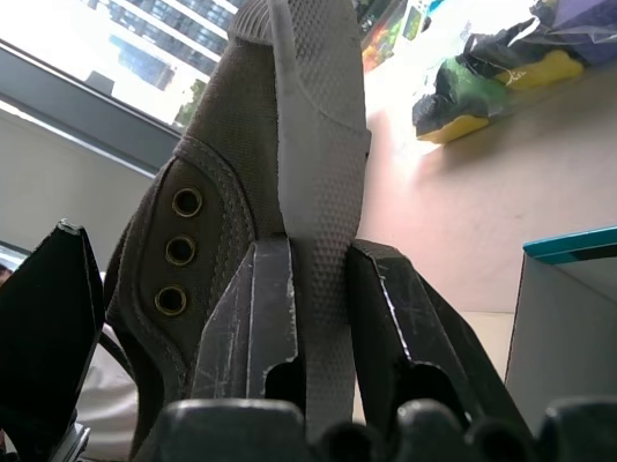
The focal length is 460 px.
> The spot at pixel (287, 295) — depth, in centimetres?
7.2 centimetres, roughly.
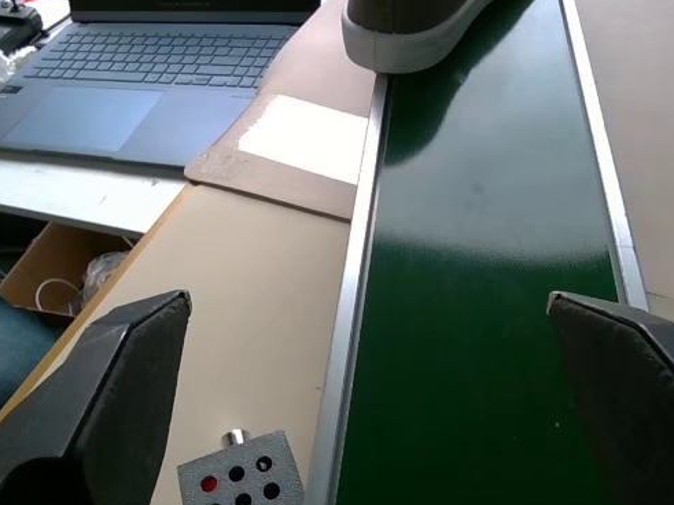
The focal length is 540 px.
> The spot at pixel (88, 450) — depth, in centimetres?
6.0 centimetres, roughly.
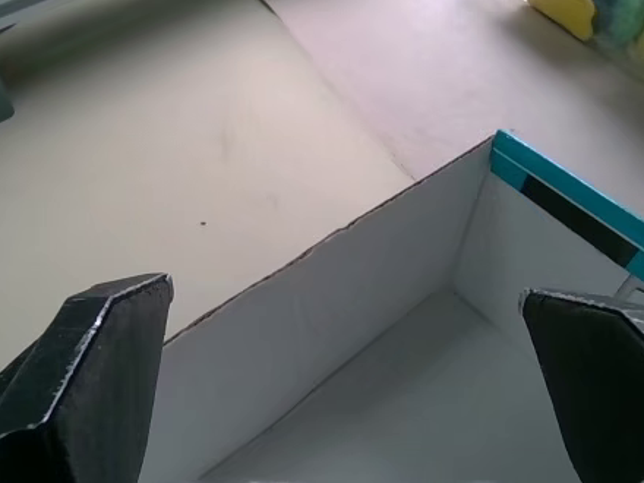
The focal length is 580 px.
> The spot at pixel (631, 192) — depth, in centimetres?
31.6 centimetres, roughly.
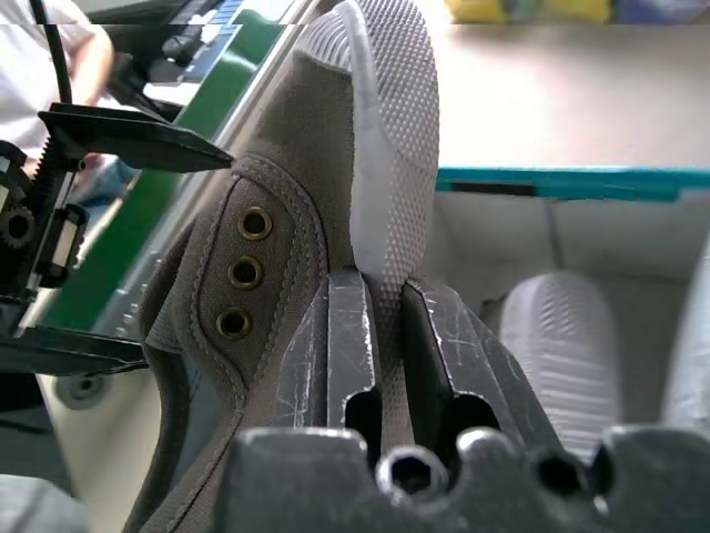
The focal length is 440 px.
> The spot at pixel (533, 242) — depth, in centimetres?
25.4 centimetres, roughly.
